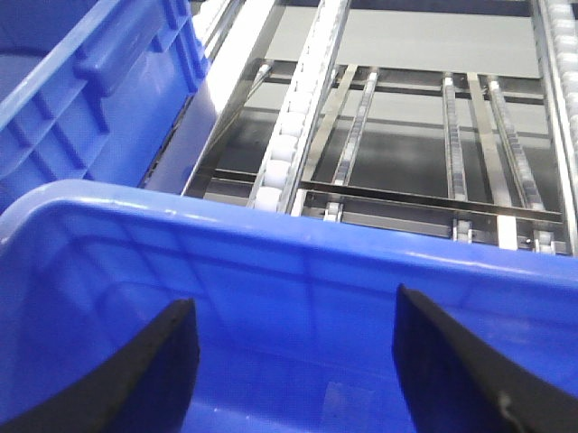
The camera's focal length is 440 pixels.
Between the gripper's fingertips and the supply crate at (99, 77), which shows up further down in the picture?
The gripper's fingertips.
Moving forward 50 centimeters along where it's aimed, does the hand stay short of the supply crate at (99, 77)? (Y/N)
N.
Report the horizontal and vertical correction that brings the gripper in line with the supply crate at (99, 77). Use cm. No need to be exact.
Left by 14 centimeters, up by 4 centimeters.
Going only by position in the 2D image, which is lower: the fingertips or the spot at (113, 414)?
The spot at (113, 414).
